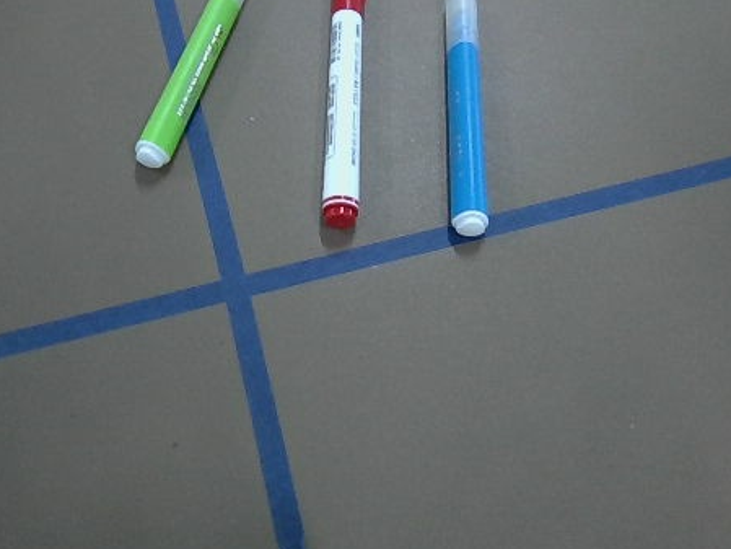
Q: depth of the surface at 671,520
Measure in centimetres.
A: About 27.6 cm
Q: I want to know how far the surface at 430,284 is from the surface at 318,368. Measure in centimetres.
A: About 5.9 cm
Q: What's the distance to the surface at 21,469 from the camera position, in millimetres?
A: About 275 mm
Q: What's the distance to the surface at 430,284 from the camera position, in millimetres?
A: About 312 mm
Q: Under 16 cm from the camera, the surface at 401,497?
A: Nope
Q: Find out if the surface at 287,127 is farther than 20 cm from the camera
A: Yep
